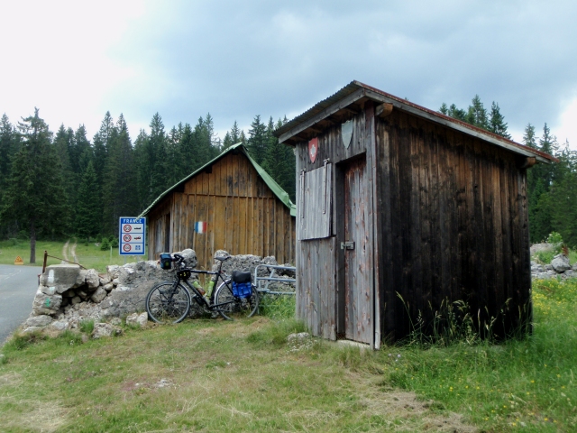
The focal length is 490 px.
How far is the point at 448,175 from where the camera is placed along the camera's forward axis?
6.23 m

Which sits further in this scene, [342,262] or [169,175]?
[169,175]

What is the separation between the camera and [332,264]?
6.69 meters

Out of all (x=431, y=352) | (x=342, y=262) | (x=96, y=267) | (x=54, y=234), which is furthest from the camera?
(x=54, y=234)

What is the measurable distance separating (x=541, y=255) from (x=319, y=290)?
13.2 metres

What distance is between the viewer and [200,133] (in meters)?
63.0

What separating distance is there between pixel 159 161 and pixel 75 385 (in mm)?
50765

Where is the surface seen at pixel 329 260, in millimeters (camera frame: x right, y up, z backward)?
(572, -609, -6777)

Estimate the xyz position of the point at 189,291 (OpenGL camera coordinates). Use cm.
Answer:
(-191, -146, -943)

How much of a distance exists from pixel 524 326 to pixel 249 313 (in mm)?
5250

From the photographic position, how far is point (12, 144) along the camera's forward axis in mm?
61906

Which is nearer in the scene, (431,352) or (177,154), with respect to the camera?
(431,352)

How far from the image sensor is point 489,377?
14.8 ft

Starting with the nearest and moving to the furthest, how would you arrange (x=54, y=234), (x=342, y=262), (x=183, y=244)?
1. (x=342, y=262)
2. (x=183, y=244)
3. (x=54, y=234)

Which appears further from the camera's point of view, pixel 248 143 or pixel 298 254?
pixel 248 143

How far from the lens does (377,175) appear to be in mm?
5738

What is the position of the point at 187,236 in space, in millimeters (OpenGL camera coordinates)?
(-3036, -607, -14555)

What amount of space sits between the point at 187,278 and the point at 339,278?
12.7ft

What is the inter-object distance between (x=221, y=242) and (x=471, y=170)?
9794 mm

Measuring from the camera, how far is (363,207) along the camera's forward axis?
6246 millimetres

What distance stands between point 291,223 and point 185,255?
5809 mm

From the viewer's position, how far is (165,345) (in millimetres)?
6977

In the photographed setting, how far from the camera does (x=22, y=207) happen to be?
38188 millimetres
